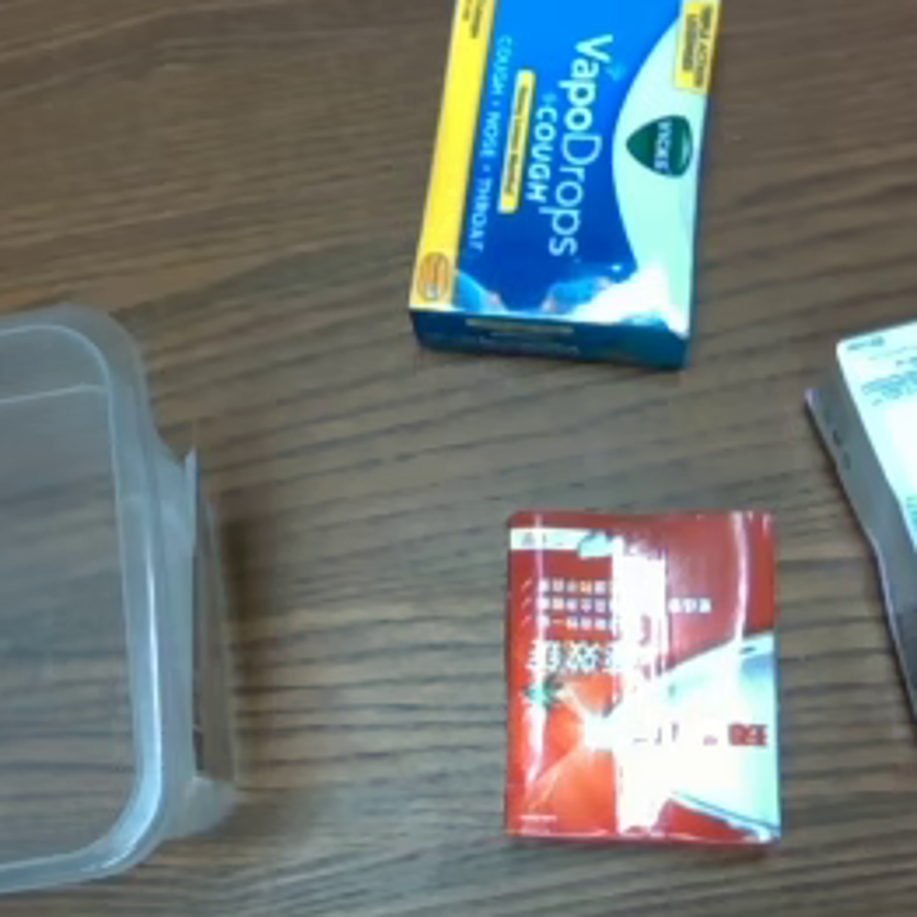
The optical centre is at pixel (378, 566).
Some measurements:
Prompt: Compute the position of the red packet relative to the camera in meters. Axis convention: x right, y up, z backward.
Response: (0.069, -0.029, -0.297)

